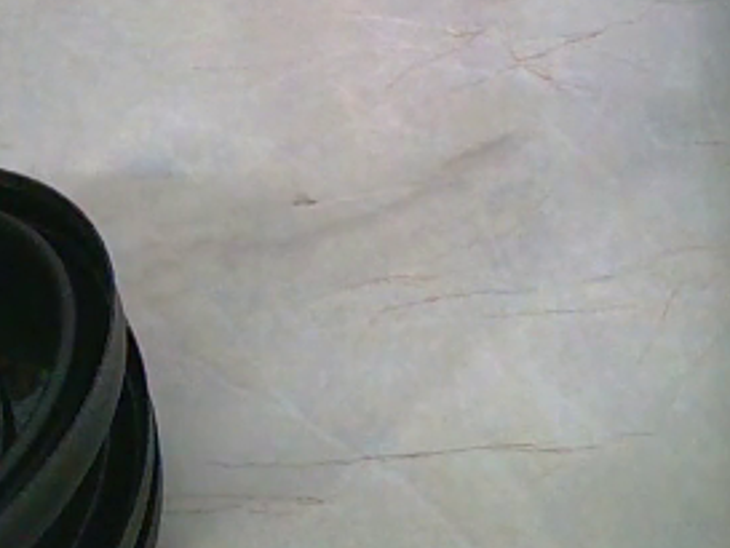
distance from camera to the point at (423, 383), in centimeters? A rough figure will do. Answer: 19 centimeters or so.
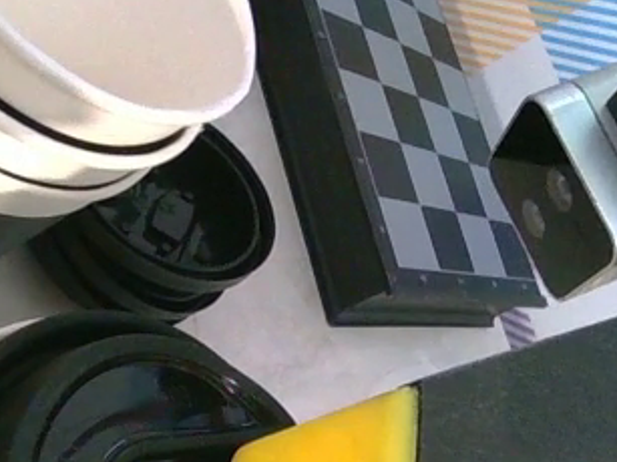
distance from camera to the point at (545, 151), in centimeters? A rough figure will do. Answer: 19 centimeters or so.
